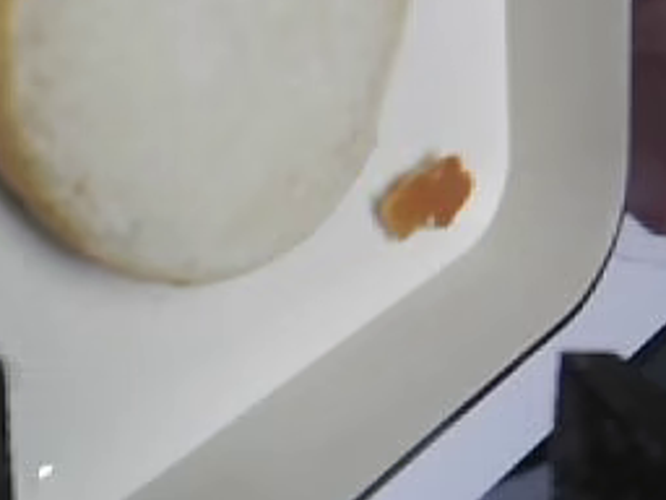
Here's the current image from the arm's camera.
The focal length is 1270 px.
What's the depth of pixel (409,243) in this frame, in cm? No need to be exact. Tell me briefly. The camera sees pixel (409,243) at a depth of 26 centimetres.
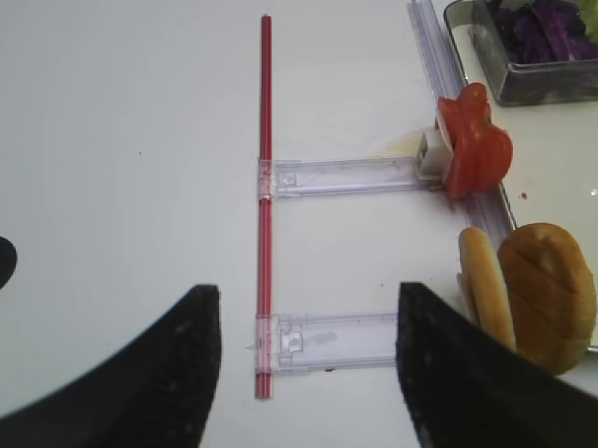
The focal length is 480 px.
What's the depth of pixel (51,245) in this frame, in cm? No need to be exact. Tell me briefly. The camera sees pixel (51,245) at a depth of 39 centimetres.
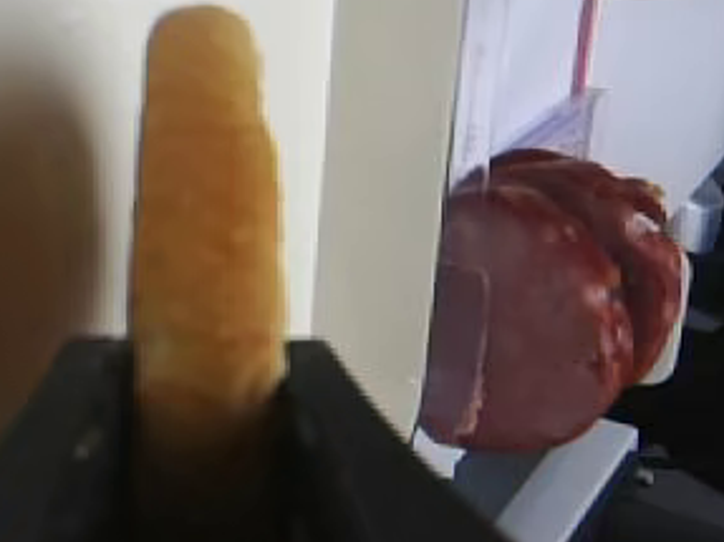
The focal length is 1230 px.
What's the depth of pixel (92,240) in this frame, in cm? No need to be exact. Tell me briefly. The camera sees pixel (92,240) at a depth of 19 centimetres.
